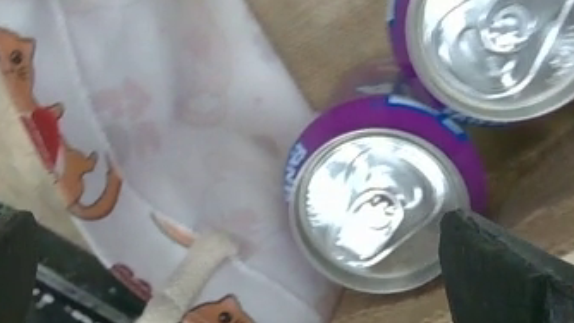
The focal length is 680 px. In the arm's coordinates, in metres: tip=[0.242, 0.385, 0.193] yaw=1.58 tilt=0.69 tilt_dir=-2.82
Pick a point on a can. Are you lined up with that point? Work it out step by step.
Can: at (504, 2)
Going straight down, the gripper lands at: (294, 151)
Gap right in the image ≈ 0.058 m
Gap up in the image ≈ 0.046 m
Image right, in the arm's axes = (cos(yaw), sin(yaw)) = (cos(1.58), sin(1.58)) = (-0.009, 1.000)
Image up, in the arm's axes = (-sin(yaw), cos(yaw)) = (-1.000, -0.009)
Move = gap right × image right + gap up × image up = 0.058 × (-0.009, 1.000) + 0.046 × (-1.000, -0.009) = (-0.047, 0.058) m
Goal = tip + move = (0.242, 0.385) + (-0.047, 0.058) = (0.195, 0.443) m
Length of the move = √((-0.047)² + 0.058²) = 0.075 m
Lined up (within 0.02 m)? 0.075 ≥ 0.02, so no
